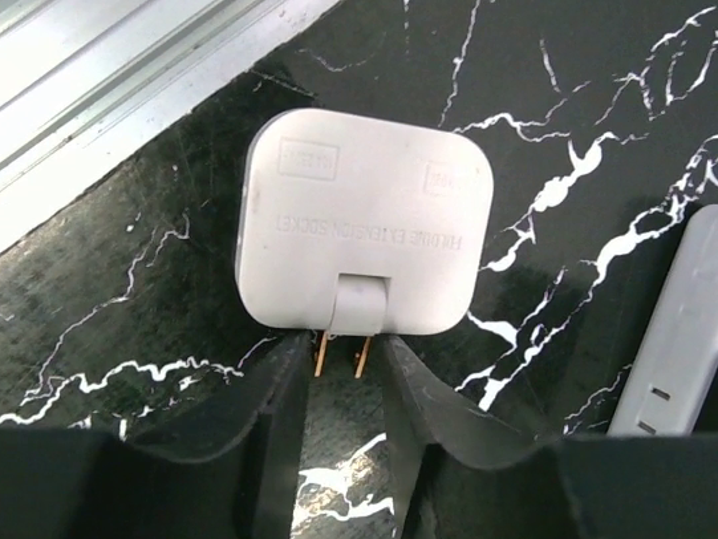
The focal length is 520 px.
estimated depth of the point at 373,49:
139 mm
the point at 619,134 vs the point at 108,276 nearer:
The point at 108,276
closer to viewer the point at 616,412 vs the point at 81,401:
The point at 81,401
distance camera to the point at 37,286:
128 mm
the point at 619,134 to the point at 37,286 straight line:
176 mm
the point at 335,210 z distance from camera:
131 mm
